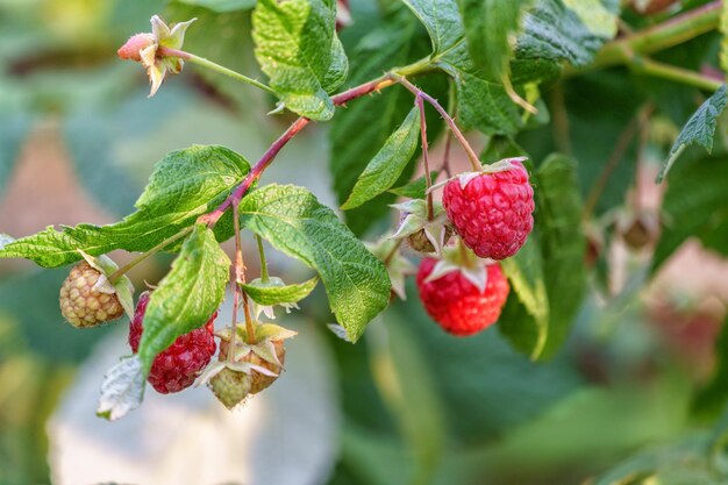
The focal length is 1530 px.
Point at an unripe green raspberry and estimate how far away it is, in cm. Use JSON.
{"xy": [86, 299], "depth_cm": 31.8}
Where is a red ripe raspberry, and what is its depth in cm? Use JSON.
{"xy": [177, 355], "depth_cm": 32.0}
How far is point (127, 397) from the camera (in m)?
0.300
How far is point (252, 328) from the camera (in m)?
0.330
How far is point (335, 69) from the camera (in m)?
0.325
